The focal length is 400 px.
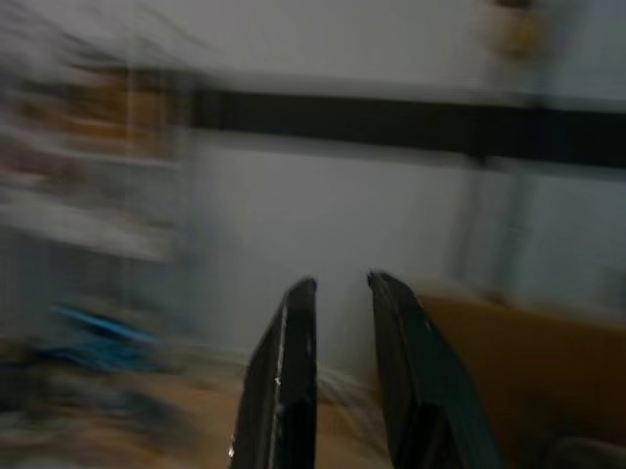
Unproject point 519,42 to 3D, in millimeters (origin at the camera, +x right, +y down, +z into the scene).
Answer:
(443, -403, 845)

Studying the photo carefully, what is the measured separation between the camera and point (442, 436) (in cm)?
6.3

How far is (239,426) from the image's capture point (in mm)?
71

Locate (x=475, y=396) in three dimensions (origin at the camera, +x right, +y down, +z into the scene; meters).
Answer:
(0.029, 0.030, 0.071)

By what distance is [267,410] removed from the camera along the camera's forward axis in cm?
6.5

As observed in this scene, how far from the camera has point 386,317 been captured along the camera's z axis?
3.38 inches

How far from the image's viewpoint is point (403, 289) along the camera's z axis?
9.3 cm

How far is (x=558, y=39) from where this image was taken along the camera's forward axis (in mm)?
847

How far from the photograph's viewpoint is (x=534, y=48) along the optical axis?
848mm

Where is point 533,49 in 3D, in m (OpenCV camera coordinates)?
(0.474, -0.390, 0.848)

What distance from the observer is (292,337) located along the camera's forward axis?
0.077 m

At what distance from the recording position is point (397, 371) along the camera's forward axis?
0.246 ft
